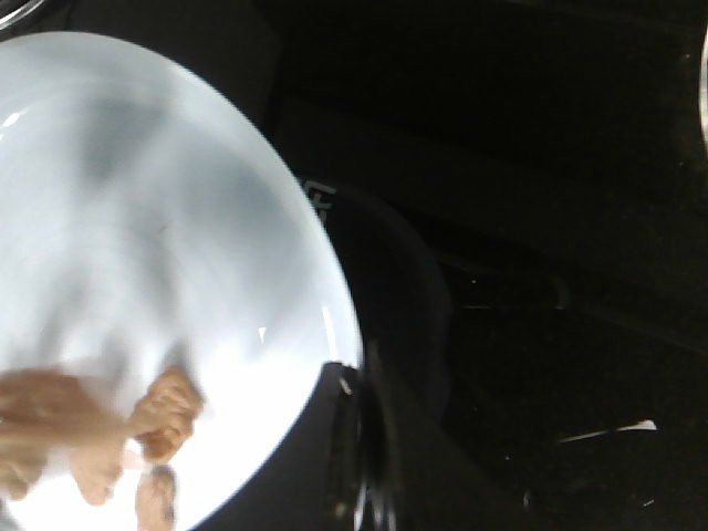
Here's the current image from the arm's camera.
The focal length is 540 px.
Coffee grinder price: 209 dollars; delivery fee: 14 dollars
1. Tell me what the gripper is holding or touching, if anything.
The gripper appears to be at the rim of the white dish, touching or holding its edge.
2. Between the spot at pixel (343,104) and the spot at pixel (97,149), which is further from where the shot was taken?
spot at pixel (343,104)
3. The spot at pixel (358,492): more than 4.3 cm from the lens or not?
Yes
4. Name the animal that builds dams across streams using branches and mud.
The beaver
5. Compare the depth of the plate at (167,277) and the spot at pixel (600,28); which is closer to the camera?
plate at (167,277)
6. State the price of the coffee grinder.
209 dollars
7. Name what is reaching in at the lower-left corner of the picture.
A person's fingers
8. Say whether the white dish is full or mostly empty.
The white dish is mostly empty.
